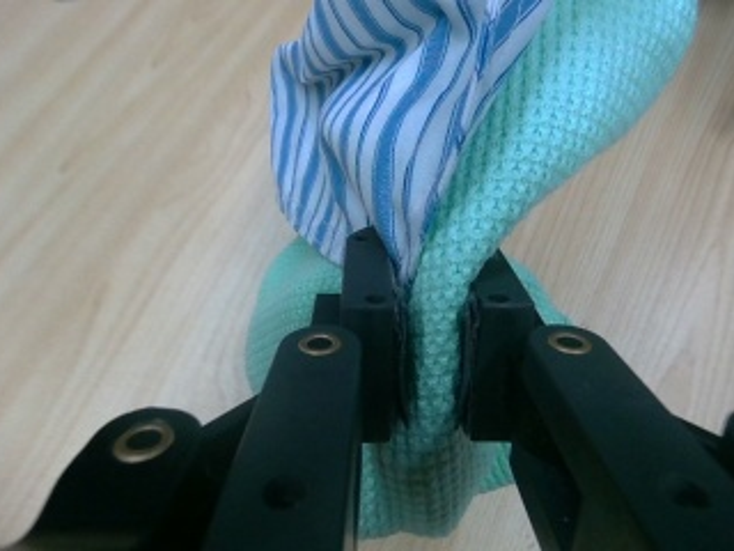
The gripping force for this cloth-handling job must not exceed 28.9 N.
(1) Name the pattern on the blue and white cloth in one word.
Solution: Striped
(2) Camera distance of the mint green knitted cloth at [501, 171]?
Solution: 3.6 inches
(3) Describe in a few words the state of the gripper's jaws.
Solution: Closed around the fabric
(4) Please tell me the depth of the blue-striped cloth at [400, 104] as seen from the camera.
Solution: 3.8 inches
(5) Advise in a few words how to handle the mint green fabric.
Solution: Lift gently, avoid snagging it
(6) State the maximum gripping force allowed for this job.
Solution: 28.9 N
